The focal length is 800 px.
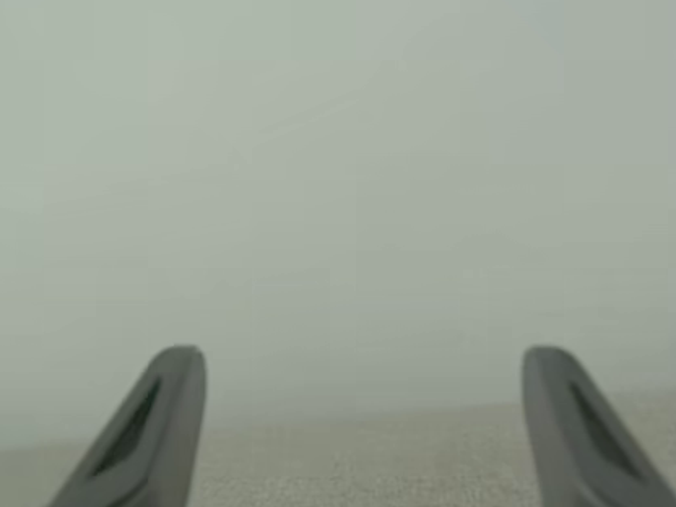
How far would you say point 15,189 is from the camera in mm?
632

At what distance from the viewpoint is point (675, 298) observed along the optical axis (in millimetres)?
579

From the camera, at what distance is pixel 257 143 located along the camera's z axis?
0.59m

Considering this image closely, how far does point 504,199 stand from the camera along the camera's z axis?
0.58m

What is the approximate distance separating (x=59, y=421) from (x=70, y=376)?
0.05 m

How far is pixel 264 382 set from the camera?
0.65 m

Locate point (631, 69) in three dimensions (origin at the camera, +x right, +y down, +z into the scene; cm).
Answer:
(19.6, -12.3, 53.7)

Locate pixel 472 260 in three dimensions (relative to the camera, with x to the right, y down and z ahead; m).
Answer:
(0.100, 0.006, 0.593)

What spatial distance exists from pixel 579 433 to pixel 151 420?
0.161ft

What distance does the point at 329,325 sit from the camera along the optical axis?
0.63m

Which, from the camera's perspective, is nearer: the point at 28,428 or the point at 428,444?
the point at 428,444

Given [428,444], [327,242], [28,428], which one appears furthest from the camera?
[28,428]

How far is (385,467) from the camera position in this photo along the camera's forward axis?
1.317 ft

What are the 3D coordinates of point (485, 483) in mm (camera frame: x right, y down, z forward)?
(70, 110, 370)

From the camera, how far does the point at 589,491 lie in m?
0.08

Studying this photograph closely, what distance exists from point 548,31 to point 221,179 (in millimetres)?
253

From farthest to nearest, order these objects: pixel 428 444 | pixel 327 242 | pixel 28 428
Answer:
pixel 28 428
pixel 327 242
pixel 428 444

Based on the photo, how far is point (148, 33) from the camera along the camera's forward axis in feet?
1.89

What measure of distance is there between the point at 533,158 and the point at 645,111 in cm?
8.0

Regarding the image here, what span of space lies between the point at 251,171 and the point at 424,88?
140 mm

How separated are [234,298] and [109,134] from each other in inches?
6.09

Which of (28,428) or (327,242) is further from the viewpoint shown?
(28,428)
